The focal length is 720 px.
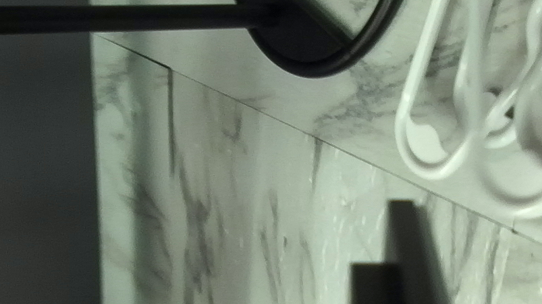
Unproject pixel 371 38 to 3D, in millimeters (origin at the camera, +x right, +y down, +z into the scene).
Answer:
(43, -48, 324)

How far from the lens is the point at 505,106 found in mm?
263

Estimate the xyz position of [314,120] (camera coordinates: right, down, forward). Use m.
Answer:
(0.022, -0.016, 0.379)

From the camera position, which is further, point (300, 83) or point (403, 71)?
point (300, 83)

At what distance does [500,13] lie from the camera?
267mm

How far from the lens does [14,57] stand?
2.412 feet

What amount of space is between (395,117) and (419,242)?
0.657 feet

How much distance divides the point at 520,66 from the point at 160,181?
353mm

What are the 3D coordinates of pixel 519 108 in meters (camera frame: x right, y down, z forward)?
(0.084, -0.015, 0.250)

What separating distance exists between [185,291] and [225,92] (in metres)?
0.170

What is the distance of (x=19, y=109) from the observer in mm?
747

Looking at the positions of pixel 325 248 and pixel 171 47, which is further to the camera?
pixel 171 47

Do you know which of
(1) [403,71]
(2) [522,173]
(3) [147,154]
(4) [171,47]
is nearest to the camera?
(2) [522,173]

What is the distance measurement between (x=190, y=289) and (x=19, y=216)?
11.93 inches

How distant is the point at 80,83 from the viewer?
77.0 cm

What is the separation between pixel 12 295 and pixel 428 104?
610 millimetres

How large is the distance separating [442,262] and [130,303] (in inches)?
16.10

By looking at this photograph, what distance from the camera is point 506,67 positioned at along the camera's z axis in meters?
0.265

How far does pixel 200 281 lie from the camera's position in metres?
0.525

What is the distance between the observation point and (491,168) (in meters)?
0.271

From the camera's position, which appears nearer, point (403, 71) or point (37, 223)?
point (403, 71)

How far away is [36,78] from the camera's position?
748 millimetres

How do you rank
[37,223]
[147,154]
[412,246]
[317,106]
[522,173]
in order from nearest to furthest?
[412,246]
[522,173]
[317,106]
[147,154]
[37,223]
